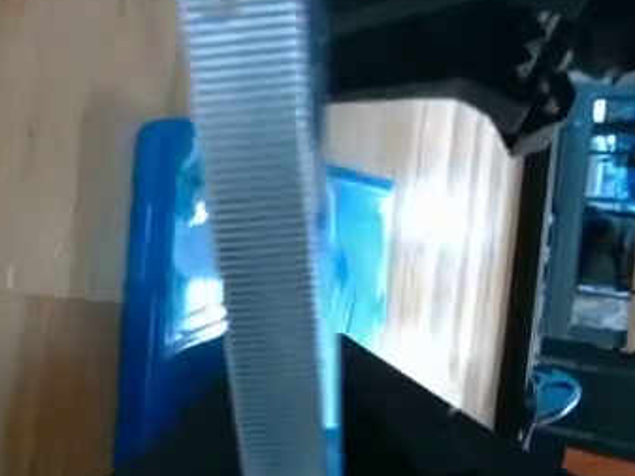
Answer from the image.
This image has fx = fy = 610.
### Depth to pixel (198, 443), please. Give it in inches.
It's about 2.5 in away.

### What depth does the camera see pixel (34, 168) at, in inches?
Roughly 4.7 in from the viewpoint.

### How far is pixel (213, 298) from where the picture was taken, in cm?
Depth: 15.8 cm.

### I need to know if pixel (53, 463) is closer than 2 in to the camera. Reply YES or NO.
NO

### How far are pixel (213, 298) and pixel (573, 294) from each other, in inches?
About 126.7 in, straight-line.

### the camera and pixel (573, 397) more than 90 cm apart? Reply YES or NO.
NO

